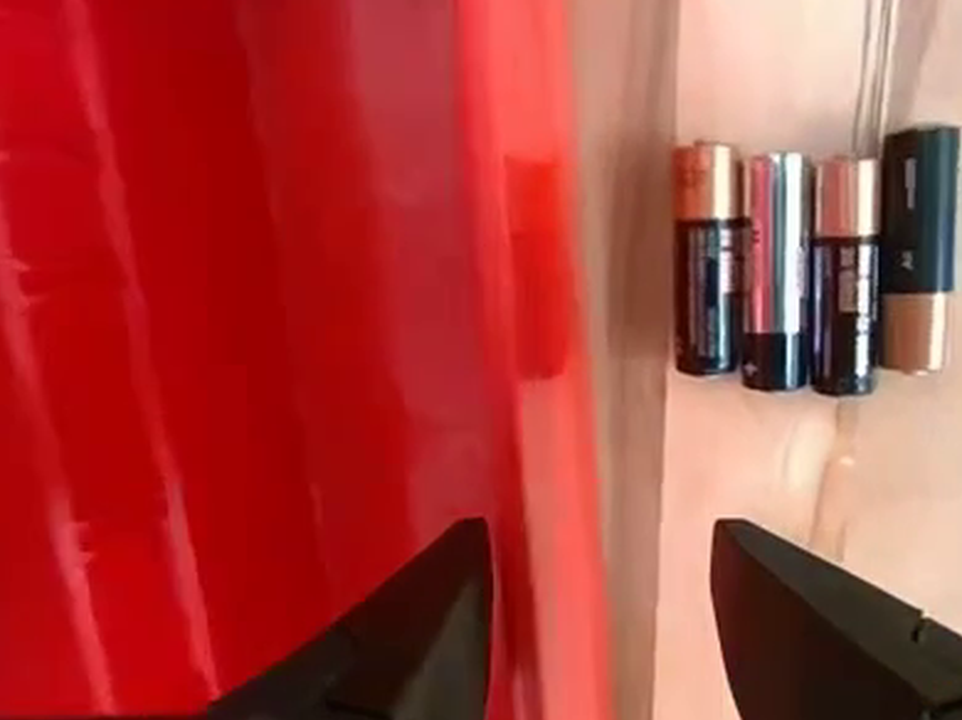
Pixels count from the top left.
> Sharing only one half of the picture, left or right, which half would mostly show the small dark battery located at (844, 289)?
right
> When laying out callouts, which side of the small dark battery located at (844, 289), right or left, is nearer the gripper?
left
